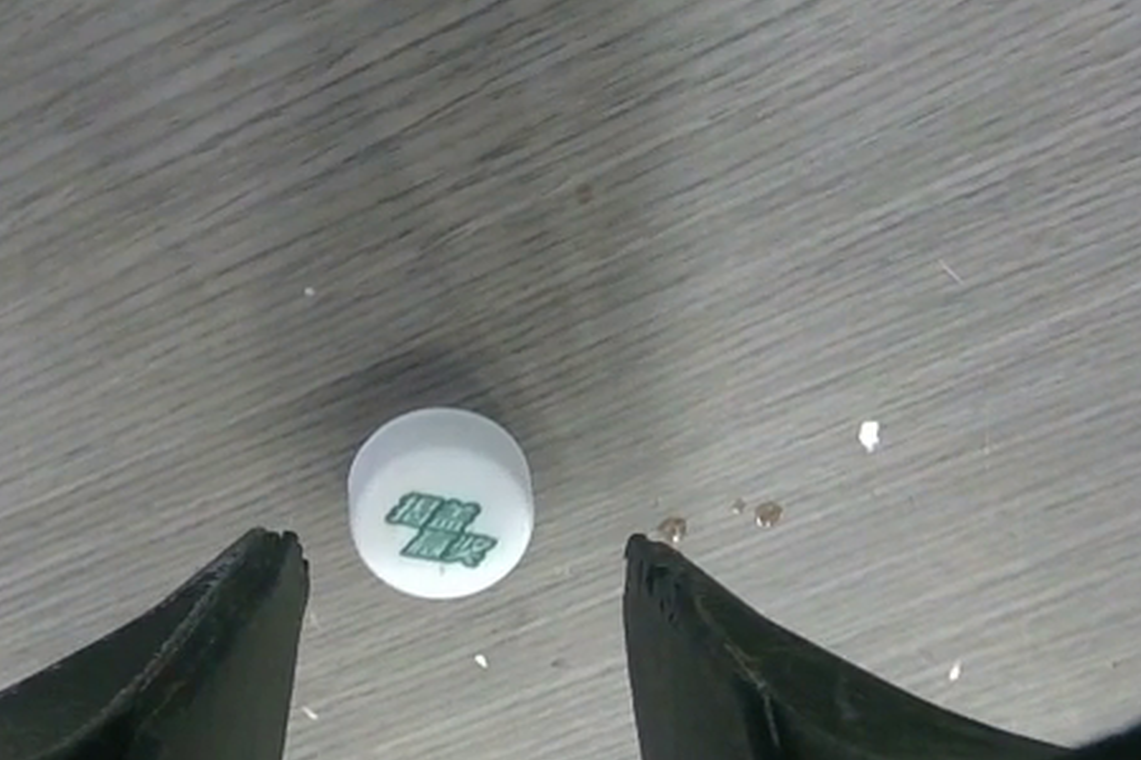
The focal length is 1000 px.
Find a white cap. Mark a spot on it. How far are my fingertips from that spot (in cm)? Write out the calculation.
Where the fingertips would meet: pixel (460, 562), depth ≈ 14.9 cm
White cap: pixel (443, 509), depth ≈ 15.6 cm
Forward = object depth − fingertip depth = 15.6 − 14.9 = 0.7 cm
Right of the fingertips ≈ -0.3 cm
Down from the fingertips ≈ -0.7 cm
Total distance = √(forward² + right² + down²) = √(0.7² + (-0.3)² + (-0.7)²) = 1.0 cm
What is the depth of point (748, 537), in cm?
17.8
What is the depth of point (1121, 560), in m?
0.186
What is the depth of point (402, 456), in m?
0.155
